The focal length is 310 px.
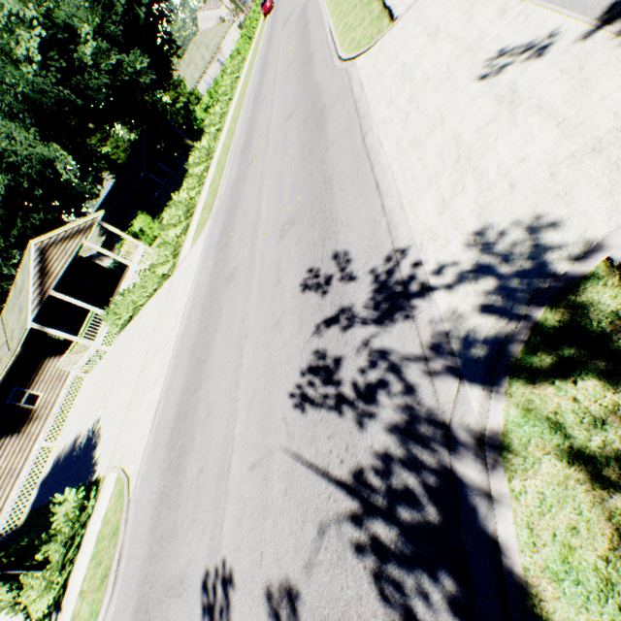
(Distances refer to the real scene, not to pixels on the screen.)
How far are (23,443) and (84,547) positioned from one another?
15054 millimetres

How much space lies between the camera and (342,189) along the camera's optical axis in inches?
296

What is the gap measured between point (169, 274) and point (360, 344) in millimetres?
15503

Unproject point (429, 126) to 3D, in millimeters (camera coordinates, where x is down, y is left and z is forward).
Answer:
(-3542, -2289, 5980)

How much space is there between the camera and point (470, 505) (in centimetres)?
299

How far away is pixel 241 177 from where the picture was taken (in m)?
15.6

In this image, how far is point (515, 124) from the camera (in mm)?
4516

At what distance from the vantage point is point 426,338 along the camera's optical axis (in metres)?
4.11

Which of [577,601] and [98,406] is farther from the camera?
[98,406]

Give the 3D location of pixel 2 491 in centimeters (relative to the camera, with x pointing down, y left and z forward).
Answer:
(1038, 1767, 1781)

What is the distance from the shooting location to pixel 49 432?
20.5 metres

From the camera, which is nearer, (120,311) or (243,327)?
(243,327)

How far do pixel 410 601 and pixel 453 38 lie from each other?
977 cm

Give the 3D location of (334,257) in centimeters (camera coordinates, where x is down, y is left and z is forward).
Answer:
(-110, -50, 648)

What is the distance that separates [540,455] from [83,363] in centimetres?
2662

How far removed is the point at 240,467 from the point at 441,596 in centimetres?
385

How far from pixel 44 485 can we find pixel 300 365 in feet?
70.4

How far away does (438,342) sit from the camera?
397 cm

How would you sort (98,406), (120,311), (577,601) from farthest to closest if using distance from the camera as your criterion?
(120,311) > (98,406) > (577,601)

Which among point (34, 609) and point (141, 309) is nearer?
point (34, 609)

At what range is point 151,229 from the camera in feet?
91.6

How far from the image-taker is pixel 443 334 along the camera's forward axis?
3951mm

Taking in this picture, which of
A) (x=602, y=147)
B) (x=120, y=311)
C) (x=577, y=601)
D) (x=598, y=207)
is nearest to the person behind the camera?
(x=577, y=601)
